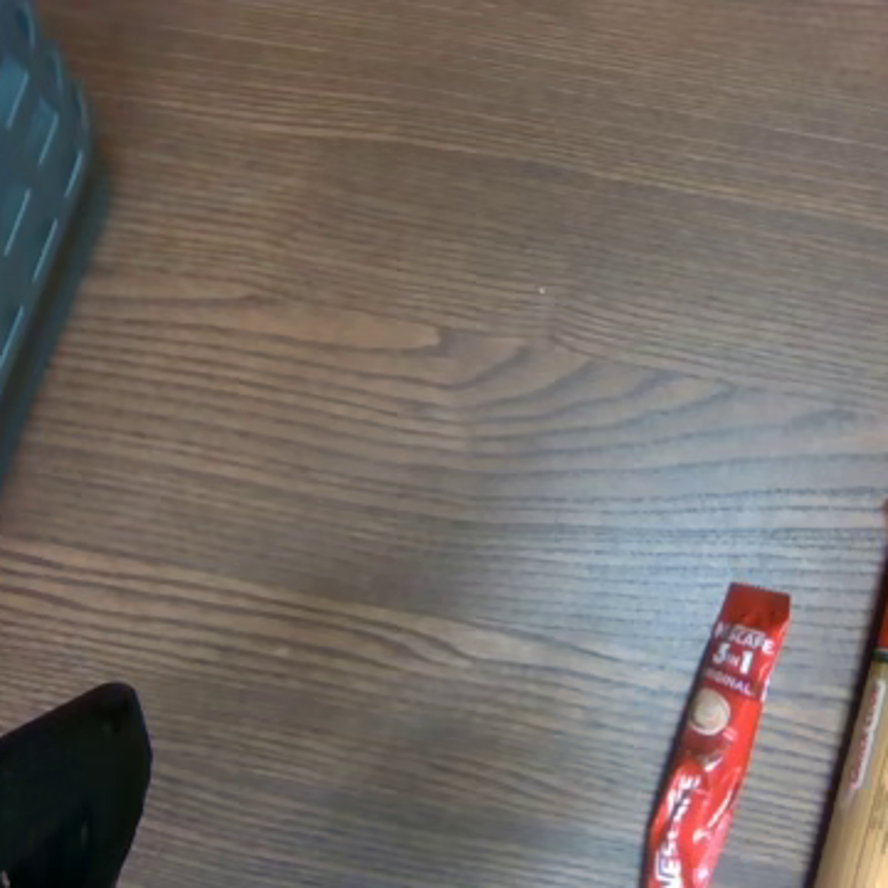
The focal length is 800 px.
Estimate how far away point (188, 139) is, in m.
0.368
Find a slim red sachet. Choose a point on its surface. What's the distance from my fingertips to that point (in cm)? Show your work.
Where the fingertips would meet: pixel (552, 730), depth ≈ 9.5 cm
Slim red sachet: pixel (689, 827), depth ≈ 30.5 cm
Ahead = object depth − fingertip depth = 30.5 − 9.5 = 21.0 cm
Right of the fingertips ≈ 5.0 cm
Down from the fingertips ≈ 11.2 cm
Total distance = √(ahead² + right² + down²) = √(21.0² + 5.0² + 11.2²) = 24.3 cm
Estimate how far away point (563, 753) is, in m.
0.318
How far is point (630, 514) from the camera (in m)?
0.341
